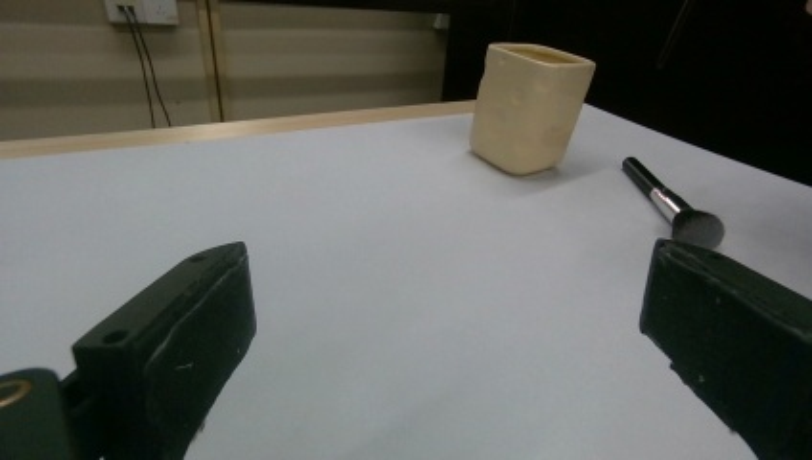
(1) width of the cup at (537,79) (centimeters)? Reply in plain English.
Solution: It measures about 9.8 cm.
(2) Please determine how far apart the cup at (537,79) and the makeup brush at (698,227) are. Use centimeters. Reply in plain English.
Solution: Somewhere around 17.7 cm.
